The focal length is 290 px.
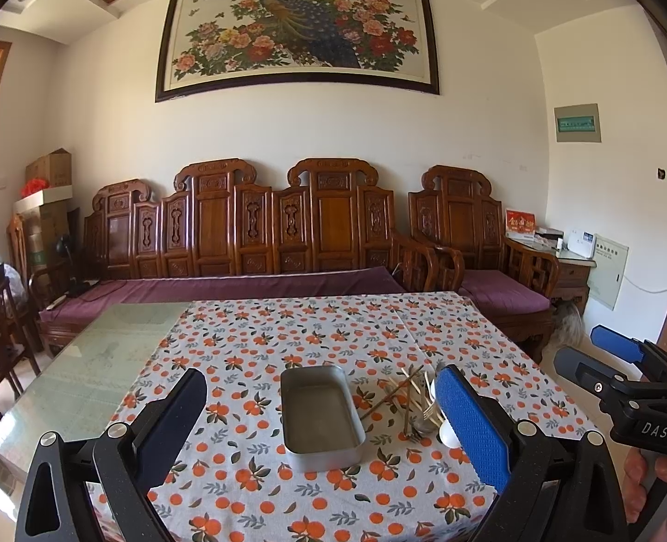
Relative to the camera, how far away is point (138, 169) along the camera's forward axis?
146.4 centimetres

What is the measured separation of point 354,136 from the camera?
157.6 cm

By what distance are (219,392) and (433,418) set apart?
16.90 inches

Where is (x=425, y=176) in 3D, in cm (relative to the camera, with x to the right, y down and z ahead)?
(57.4, -58.8, 163.8)

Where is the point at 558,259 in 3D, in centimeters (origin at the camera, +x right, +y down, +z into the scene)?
(134.7, -9.3, 131.4)

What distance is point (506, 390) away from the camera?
1.664ft

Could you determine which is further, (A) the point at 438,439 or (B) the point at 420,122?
(B) the point at 420,122

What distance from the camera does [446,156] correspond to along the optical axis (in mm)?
1650

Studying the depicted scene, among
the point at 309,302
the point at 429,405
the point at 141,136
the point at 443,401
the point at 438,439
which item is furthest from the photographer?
the point at 141,136

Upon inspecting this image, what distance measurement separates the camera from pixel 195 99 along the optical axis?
1390mm

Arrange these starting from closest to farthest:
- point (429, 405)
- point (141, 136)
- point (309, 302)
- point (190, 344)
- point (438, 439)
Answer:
point (438, 439) → point (429, 405) → point (190, 344) → point (309, 302) → point (141, 136)

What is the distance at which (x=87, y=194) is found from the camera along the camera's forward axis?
4.720 ft

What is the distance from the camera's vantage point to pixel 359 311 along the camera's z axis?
89.3 cm

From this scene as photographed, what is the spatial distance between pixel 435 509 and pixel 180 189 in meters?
1.836

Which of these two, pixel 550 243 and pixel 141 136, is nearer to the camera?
pixel 141 136

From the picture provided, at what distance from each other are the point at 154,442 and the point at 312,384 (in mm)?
518

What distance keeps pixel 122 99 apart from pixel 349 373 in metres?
2.169

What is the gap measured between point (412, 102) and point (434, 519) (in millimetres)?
1936

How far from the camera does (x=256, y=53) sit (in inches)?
52.47

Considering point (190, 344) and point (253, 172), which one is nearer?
point (190, 344)

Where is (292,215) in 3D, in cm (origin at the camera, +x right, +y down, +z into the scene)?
(-23.4, -31.7, 159.5)

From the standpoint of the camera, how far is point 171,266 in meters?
1.536

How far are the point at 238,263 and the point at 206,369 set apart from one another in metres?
1.058
